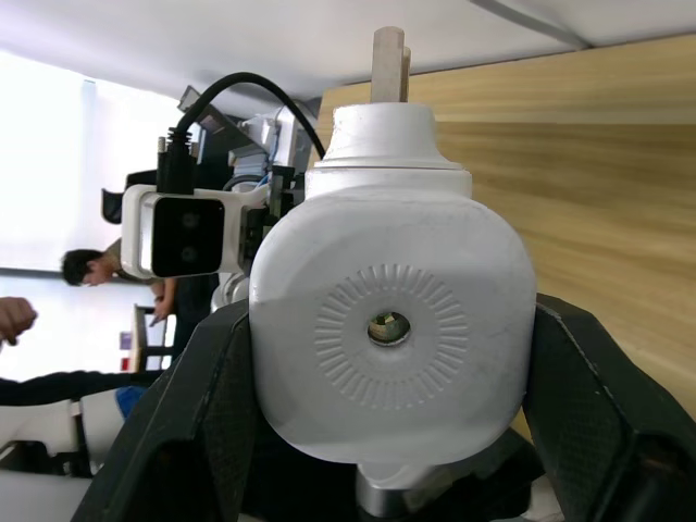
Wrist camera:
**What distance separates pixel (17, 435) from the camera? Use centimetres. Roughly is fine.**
approximately 33 centimetres

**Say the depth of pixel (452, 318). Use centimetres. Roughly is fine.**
approximately 8 centimetres

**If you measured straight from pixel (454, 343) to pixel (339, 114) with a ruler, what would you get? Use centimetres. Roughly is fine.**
approximately 5 centimetres

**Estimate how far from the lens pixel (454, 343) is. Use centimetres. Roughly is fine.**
approximately 8 centimetres

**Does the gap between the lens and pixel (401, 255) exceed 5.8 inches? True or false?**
false

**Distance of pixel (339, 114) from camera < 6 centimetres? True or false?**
false

